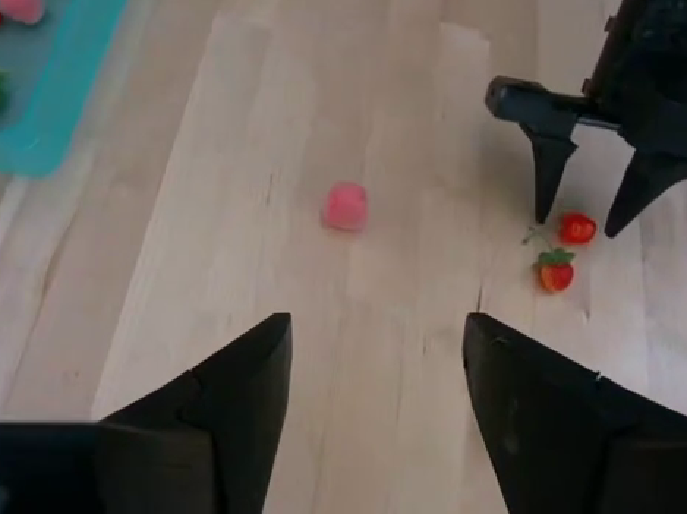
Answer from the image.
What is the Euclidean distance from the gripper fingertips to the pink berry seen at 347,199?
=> Approximately 0.221 m
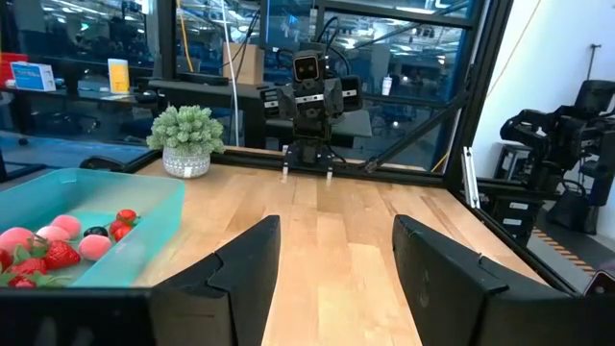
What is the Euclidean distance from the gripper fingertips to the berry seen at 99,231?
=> Approximately 0.399 m
